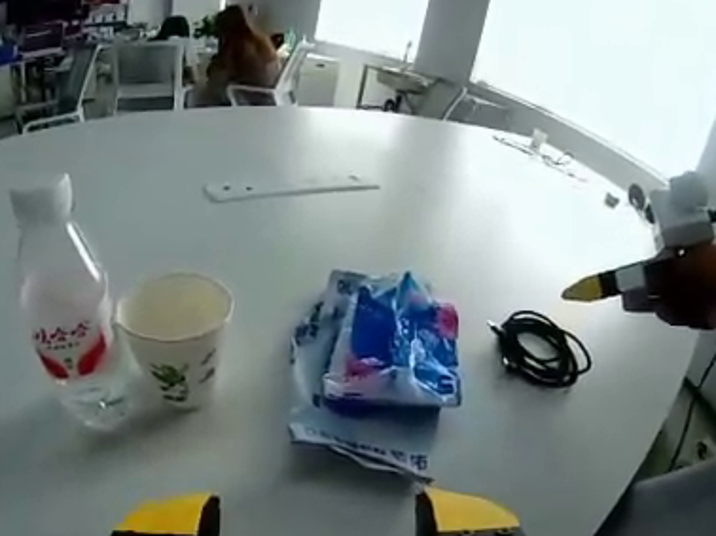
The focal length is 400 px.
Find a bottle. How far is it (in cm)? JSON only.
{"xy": [65, 283], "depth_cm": 17.0}
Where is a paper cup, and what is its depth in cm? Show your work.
Pixel: (175, 317)
Endpoints: (156, 387), (183, 272)
Size in pixels = sqrt((183 - 156)**2 + (387 - 272)**2) = 118 px
True size ~ 7.8 cm
Depth = focal length * true size / size in pixels = 400 * 7.8 / 118 = 26.4 cm
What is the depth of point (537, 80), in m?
2.089
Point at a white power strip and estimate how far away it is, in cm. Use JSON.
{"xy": [228, 192], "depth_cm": 54.0}
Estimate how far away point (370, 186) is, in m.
0.644
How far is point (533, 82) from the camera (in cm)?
211.7
